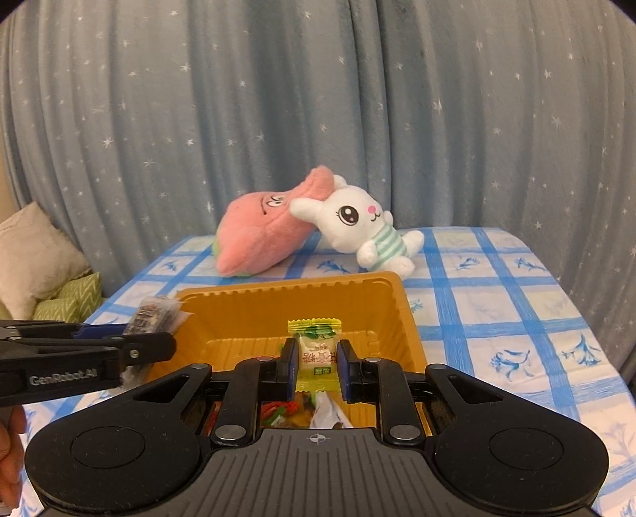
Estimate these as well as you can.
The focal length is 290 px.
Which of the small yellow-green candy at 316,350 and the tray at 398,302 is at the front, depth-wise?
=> That would be the small yellow-green candy.
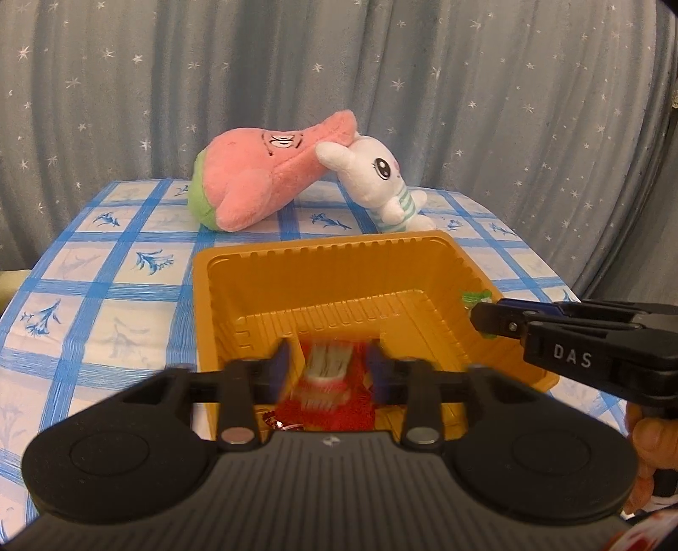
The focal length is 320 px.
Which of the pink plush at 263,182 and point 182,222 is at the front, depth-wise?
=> That would be the pink plush at 263,182.
